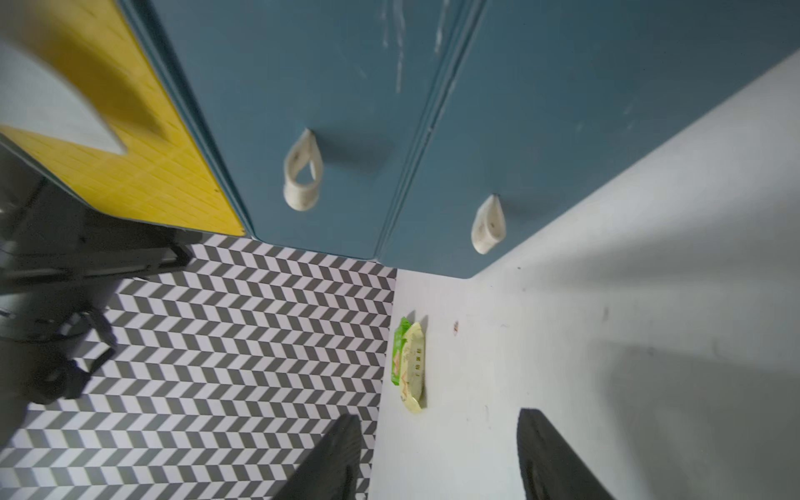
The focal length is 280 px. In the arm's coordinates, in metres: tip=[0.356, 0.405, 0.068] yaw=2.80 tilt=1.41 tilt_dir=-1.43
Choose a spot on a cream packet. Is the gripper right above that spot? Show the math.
Cream packet: at (411, 368)
Where the gripper would land: (563, 425)
Error right in the image ≈ -0.160 m
Error up in the image ≈ 0.056 m
Image right, in the arm's axes = (cos(yaw), sin(yaw)) = (cos(2.80), sin(2.80)) = (-0.942, 0.335)
Image up, in the arm's axes = (-sin(yaw), cos(yaw)) = (-0.335, -0.942)
Move = error right · image right + error up · image up = -0.160 · (-0.942, 0.335) + 0.056 · (-0.335, -0.942) = (0.132, -0.106) m
Goal = tip + move = (0.356, 0.405) + (0.132, -0.106) = (0.488, 0.299) m
Distance to move = √(0.132² + (-0.106)²) = 0.169 m
Lined up (within 0.02 m)? 0.169 ≥ 0.02, so no
